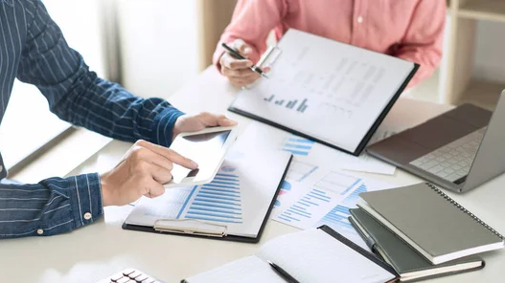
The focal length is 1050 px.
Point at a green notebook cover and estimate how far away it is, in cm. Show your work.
Pixel: (405, 251)
Opposite edges: (350, 220), (478, 269)
Span in the image = sqrt((478 - 350)^2 + (269 - 220)^2) = 137 px
Actual span: about 21.7 cm
Depth = focal length * actual span / span in the image = 1050 * 21.7 / 137 = 166.3 cm
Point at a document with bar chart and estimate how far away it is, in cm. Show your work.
Pixel: (326, 90)
Opposite edges: (236, 97), (404, 86)
Span in the image = sqrt((404 - 236)^2 + (97 - 86)^2) = 168 px
Actual span: about 34.2 cm
Depth = focal length * actual span / span in the image = 1050 * 34.2 / 168 = 213.8 cm
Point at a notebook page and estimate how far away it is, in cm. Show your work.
Pixel: (324, 265)
Opposite edges: (265, 244), (388, 280)
Span in the image = sqrt((388 - 265)^2 + (280 - 244)^2) = 128 px
Actual span: about 19.9 cm
Depth = focal length * actual span / span in the image = 1050 * 19.9 / 128 = 163.2 cm
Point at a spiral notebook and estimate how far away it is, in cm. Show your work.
Pixel: (430, 223)
Opposite edges: (359, 194), (501, 248)
Span in the image = sqrt((501 - 359)^2 + (248 - 194)^2) = 152 px
Actual span: about 24.8 cm
Depth = focal length * actual span / span in the image = 1050 * 24.8 / 152 = 171.3 cm
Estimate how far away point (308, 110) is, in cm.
211.7
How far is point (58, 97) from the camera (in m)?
2.14
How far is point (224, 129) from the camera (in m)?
1.96
